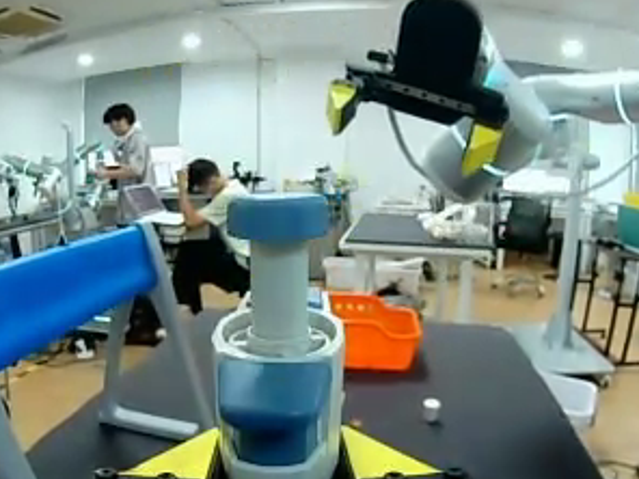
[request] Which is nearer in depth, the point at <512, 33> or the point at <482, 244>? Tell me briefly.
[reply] Going with the point at <482, 244>.
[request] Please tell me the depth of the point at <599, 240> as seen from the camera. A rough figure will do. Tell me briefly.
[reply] Looks like 2.5 m.
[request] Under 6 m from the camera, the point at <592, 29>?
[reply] Yes.
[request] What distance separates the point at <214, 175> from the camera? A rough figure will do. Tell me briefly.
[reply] 2.8 m.
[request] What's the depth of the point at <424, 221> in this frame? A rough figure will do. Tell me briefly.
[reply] 2.5 m from the camera.
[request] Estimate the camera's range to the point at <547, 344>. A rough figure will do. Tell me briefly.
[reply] Roughly 2.5 m from the viewpoint.
